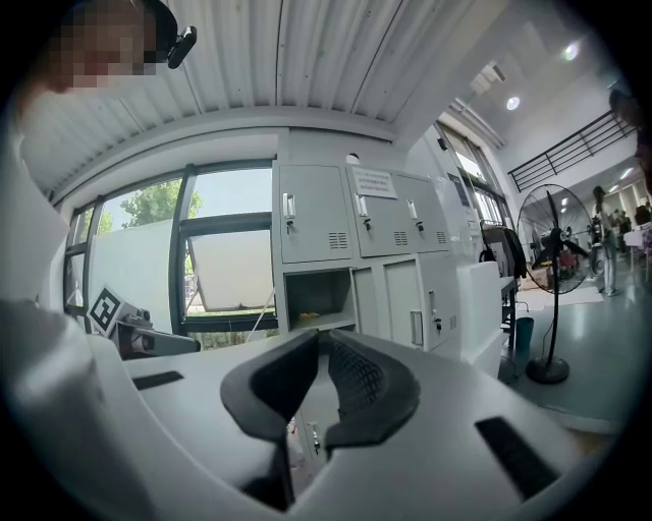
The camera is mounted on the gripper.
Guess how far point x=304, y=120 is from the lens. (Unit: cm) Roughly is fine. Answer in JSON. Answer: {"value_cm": 113}
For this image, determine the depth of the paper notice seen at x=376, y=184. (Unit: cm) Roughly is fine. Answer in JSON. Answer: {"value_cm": 66}
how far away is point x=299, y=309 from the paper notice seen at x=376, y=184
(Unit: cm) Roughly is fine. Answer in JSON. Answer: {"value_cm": 77}
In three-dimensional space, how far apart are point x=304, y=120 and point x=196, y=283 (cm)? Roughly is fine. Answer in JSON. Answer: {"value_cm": 180}
